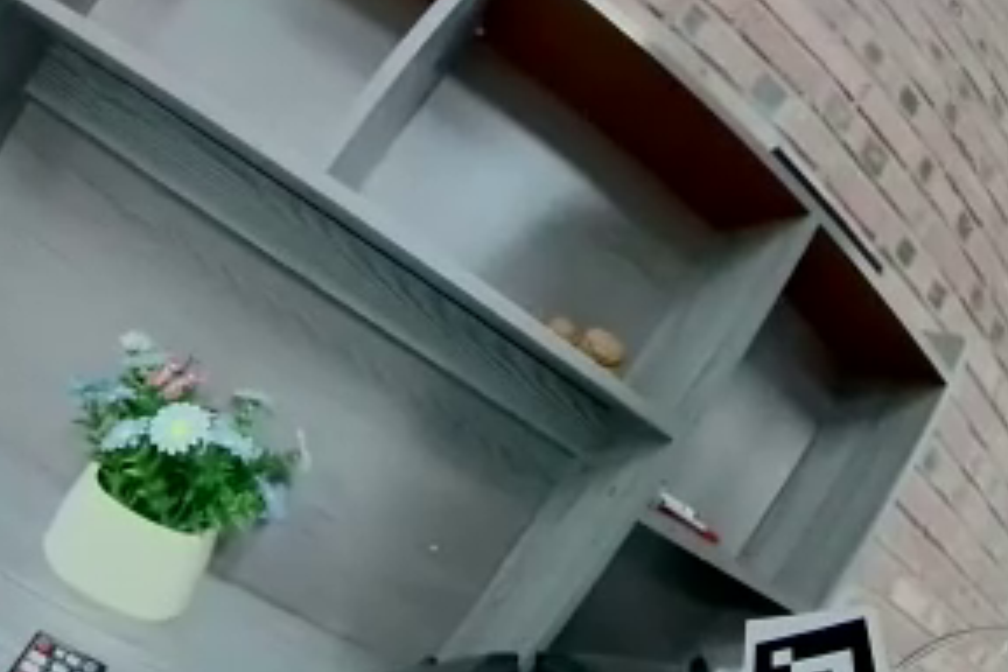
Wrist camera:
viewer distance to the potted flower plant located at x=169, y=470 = 13 inches.
